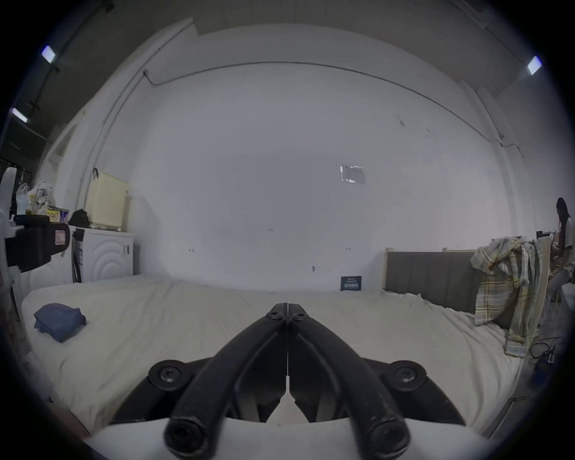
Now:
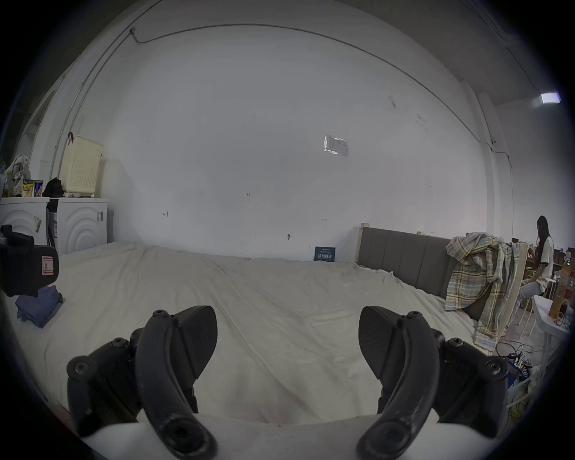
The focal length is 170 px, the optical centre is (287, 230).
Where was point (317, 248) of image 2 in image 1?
[343, 278]
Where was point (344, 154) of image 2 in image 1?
[361, 182]
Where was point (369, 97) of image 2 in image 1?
[377, 119]
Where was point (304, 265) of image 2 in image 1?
[330, 296]
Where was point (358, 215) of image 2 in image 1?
[380, 240]
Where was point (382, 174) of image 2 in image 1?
[400, 196]
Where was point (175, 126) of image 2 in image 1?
[196, 166]
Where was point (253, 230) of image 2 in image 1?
[277, 265]
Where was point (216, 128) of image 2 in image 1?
[235, 167]
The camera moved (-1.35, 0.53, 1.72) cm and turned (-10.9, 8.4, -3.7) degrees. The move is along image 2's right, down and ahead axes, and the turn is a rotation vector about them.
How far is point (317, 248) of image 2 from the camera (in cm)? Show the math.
Same point in image 1: (343, 278)
Lens distortion: small
Without the rotation = (343, 278) rotated by (10.9, -8.4, 3.7) degrees = (313, 246)
Disparity in x = 313 − 317 = -4 px, too small to triangulate
Depth ≈ 132.2 cm
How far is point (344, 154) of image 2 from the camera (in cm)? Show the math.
Same point in image 1: (361, 182)
Lens distortion: too large to triangulate
Depth ≈ 129.9 cm
